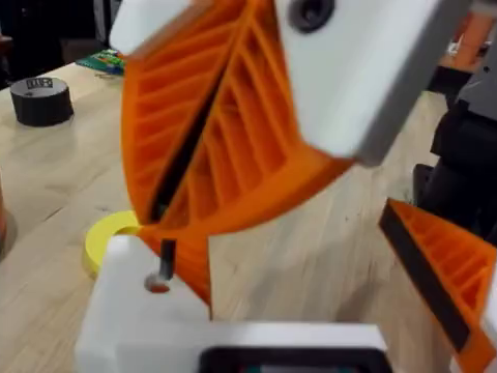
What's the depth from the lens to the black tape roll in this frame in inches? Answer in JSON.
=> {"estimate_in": 22.5}
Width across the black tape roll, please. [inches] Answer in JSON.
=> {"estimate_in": 3.2}
